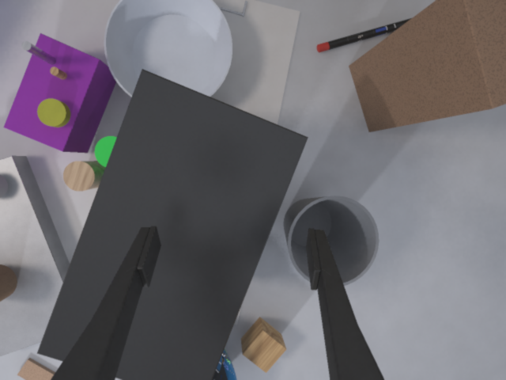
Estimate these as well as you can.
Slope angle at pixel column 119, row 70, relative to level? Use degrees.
69°
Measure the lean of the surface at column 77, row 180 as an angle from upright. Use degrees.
90°
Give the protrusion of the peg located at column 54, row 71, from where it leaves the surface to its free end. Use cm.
1.8 centimetres
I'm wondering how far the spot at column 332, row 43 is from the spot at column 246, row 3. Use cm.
11.0 centimetres
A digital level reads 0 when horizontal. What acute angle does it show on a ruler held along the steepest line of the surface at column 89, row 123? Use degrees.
90°
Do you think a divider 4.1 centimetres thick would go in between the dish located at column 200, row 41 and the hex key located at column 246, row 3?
no
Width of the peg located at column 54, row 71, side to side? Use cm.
0.7 centimetres
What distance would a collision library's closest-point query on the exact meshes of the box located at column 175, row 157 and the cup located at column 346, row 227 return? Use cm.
4.2 centimetres
